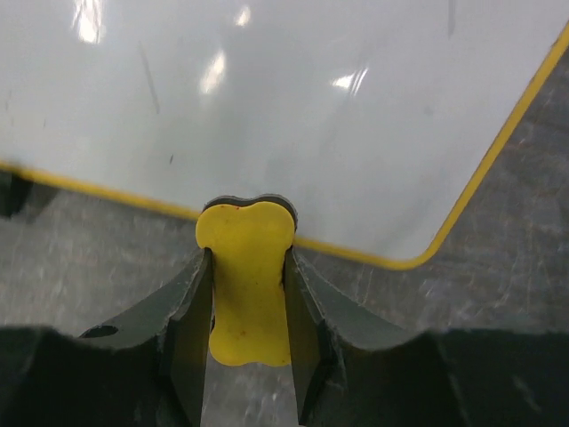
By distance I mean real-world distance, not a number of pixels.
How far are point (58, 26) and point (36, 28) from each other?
0.011 metres

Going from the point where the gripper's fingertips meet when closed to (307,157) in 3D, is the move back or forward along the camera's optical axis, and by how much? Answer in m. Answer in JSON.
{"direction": "forward", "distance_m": 0.056}

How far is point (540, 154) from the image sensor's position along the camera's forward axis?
314mm

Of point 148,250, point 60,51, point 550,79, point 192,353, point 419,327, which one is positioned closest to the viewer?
point 192,353

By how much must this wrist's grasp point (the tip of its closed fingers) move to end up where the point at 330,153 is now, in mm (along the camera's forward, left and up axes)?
(55, -37, 49)

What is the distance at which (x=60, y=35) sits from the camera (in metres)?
0.170

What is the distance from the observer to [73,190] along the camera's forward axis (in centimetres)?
22.9

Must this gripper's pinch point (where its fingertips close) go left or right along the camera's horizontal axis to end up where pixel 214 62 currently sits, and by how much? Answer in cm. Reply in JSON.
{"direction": "left", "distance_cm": 1.9}

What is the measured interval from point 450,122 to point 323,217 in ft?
0.266

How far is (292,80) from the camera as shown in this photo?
0.606 ft

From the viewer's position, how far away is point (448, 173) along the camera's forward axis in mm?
212

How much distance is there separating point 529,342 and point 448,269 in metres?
0.261

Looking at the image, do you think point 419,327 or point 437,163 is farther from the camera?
point 419,327

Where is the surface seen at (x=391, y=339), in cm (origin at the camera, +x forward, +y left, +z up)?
(6.9, -1.9, -2.2)

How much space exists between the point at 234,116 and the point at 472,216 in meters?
0.196

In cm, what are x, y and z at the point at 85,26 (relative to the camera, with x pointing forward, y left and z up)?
(16.8, 9.1, 8.6)

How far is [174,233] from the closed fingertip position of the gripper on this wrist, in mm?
106

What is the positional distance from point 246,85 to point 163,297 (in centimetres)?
12.4

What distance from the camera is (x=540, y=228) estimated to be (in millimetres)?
302

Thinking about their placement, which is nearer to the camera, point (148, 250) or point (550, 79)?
point (148, 250)

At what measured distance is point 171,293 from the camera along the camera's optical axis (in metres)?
0.097

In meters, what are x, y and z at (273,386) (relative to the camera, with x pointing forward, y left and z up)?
(0.236, 0.007, -0.107)

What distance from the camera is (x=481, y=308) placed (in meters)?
0.278

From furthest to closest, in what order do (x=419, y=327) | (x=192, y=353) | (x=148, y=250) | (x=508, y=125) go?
(x=419, y=327) → (x=148, y=250) → (x=508, y=125) → (x=192, y=353)

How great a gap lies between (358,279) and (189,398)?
18.6 centimetres

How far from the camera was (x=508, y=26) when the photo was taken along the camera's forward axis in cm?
17.7

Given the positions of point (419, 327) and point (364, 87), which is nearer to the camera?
point (364, 87)
